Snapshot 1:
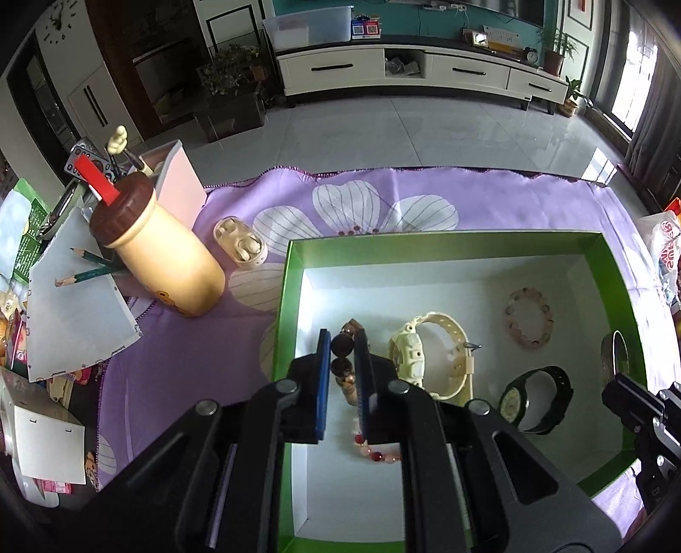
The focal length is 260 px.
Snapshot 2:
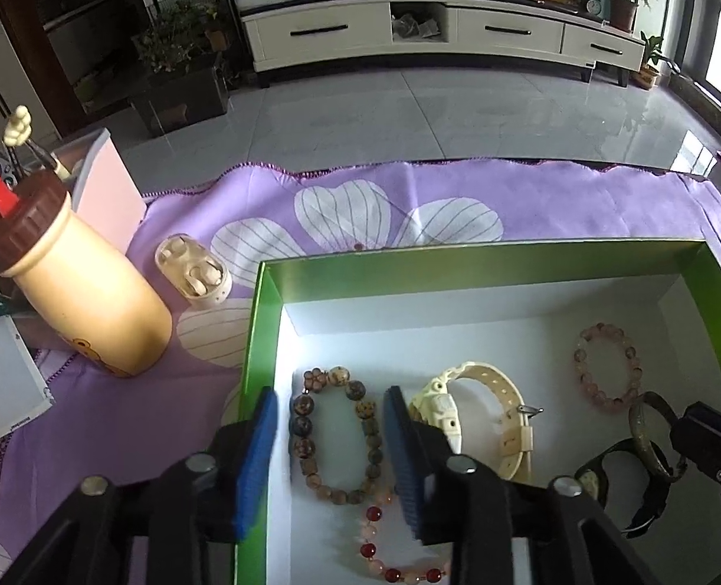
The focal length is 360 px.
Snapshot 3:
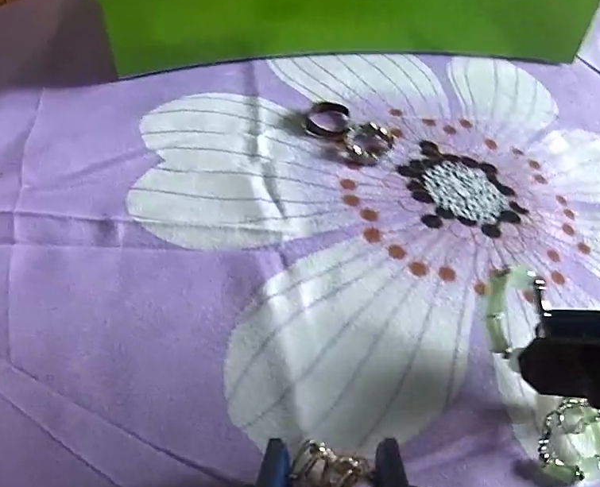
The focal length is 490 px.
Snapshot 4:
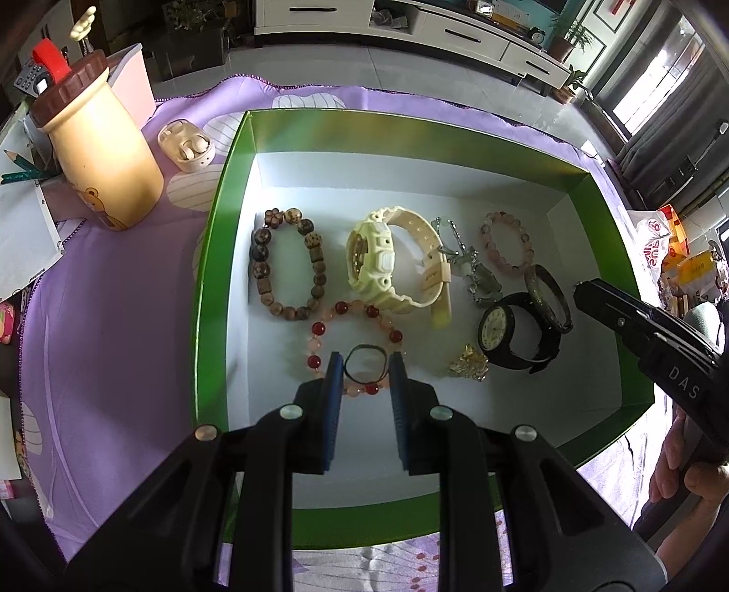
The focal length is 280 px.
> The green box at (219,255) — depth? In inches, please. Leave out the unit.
4.3
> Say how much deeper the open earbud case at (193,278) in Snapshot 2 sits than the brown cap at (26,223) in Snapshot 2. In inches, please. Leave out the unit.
4.8
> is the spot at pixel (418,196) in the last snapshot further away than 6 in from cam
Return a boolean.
True
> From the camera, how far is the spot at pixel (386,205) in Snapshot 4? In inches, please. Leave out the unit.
7.9
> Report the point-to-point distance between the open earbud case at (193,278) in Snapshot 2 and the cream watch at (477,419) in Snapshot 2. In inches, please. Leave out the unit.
8.0
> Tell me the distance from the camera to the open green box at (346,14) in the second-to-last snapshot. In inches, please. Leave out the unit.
9.0
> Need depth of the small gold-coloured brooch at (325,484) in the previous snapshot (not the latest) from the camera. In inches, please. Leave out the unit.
4.3
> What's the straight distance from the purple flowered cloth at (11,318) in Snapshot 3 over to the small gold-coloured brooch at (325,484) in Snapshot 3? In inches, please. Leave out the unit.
4.8
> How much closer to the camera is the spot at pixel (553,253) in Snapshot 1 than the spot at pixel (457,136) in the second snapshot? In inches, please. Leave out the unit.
36.0
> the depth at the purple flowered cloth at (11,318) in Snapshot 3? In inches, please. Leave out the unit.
5.9
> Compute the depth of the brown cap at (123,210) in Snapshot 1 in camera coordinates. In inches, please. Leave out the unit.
4.9
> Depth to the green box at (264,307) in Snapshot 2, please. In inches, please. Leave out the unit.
6.1
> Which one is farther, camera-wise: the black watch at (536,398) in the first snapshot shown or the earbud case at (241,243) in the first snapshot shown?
earbud case
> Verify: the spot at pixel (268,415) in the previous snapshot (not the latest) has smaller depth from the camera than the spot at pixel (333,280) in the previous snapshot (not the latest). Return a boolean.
True
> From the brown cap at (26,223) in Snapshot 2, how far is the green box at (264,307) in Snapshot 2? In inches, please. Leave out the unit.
4.9
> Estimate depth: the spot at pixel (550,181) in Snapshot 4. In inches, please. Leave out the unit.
7.5
